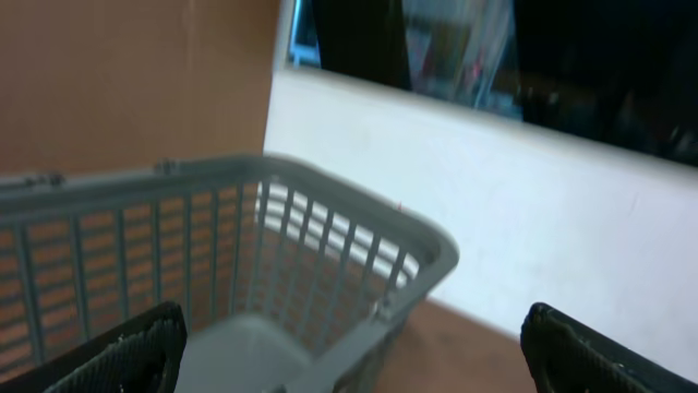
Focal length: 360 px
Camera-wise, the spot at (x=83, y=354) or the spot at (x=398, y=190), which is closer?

spot at (x=83, y=354)

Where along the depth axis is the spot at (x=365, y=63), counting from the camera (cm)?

71.2

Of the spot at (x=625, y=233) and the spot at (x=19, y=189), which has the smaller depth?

spot at (x=19, y=189)

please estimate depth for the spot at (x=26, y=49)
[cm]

39.1

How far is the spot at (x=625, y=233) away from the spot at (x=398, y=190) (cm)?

39.0

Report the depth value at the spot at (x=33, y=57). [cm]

39.8

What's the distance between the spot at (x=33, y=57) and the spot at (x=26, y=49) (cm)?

0.9

